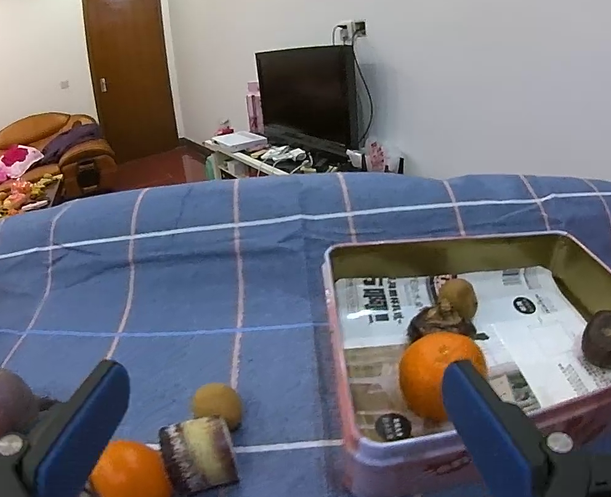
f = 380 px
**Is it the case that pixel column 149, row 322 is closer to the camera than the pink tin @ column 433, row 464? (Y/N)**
N

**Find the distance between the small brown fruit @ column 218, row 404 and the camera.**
0.172 m

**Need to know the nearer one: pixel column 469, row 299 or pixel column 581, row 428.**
Pixel column 581, row 428

